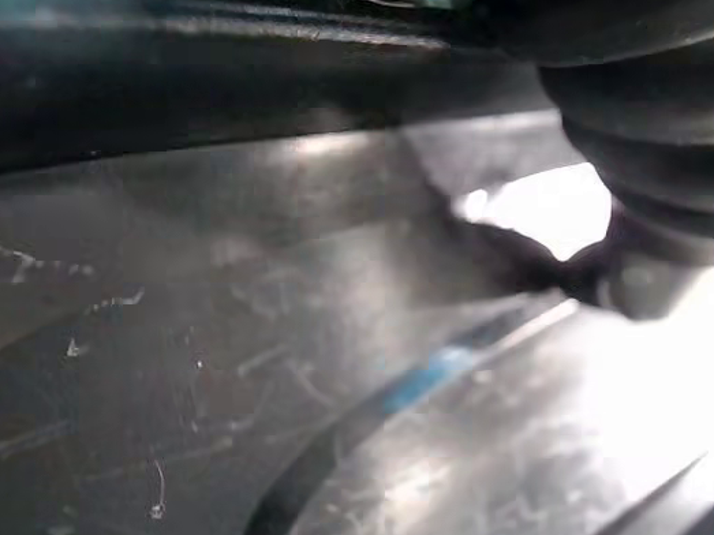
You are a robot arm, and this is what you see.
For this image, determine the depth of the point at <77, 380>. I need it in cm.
Somewhere near 7.6 cm.
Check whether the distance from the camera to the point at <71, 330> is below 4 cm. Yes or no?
no
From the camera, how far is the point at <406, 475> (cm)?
Somewhere near 10.4 cm.
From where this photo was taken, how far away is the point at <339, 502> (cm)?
The depth is 9.8 cm.
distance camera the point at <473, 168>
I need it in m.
Close to 0.103 m.
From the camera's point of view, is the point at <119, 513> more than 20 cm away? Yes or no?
no
